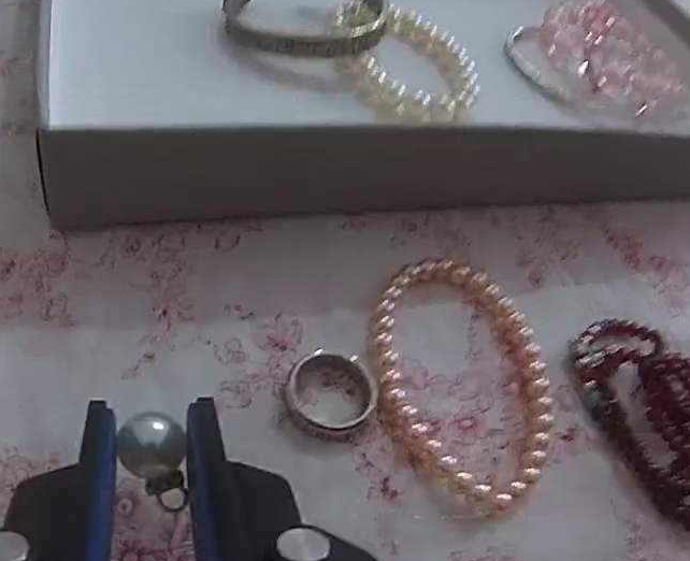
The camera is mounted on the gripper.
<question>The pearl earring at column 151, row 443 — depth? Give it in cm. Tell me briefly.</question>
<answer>Its depth is about 11.4 cm.</answer>
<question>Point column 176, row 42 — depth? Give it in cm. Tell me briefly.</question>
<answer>Its depth is about 23.7 cm.</answer>
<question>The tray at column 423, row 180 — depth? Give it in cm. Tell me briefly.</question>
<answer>Its depth is about 19.2 cm.</answer>
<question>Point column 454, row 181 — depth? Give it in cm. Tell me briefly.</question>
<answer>Its depth is about 19.7 cm.</answer>
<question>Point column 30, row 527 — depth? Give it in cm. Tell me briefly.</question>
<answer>Its depth is about 7.4 cm.</answer>
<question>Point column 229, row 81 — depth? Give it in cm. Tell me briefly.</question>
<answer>Its depth is about 22.6 cm.</answer>
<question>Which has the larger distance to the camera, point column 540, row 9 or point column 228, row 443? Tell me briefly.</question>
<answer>Point column 540, row 9 lies farther out.</answer>
